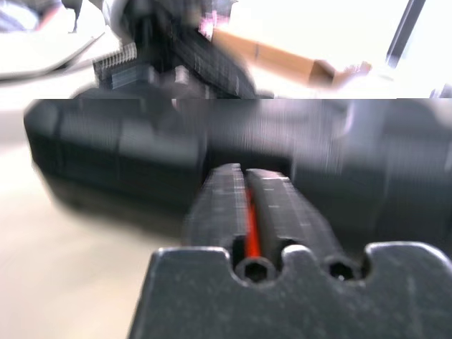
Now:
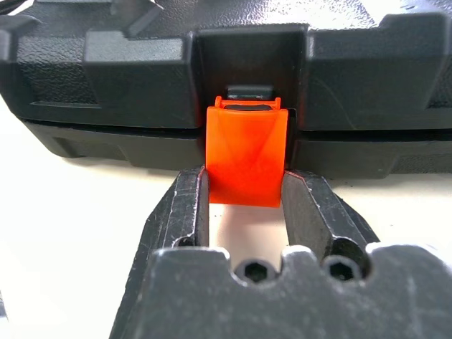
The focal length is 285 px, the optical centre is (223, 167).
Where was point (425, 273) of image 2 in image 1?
on the gripper
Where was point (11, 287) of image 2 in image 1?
out of view
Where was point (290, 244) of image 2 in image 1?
hidden
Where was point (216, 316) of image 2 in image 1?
on the gripper
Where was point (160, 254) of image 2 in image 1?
on the gripper
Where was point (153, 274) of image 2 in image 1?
on the gripper
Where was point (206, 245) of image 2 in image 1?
on the gripper
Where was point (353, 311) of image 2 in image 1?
on the gripper
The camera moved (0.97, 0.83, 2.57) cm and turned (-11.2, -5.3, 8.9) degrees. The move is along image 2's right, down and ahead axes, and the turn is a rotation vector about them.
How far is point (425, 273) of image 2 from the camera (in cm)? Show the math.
Match in image 1: it moves with the camera, so can't triangulate
Depth ≈ 5.1 cm
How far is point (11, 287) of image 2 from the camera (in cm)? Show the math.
Match in image 1: out of view, so can't triangulate
Depth ≈ 10.4 cm
